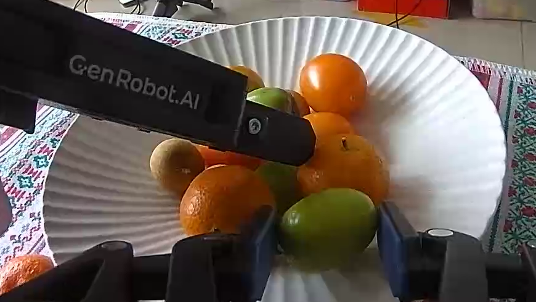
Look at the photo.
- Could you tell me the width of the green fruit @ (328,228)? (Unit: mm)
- My estimate is 31 mm.
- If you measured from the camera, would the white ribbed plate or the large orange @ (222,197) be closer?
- The large orange is the nearer one.
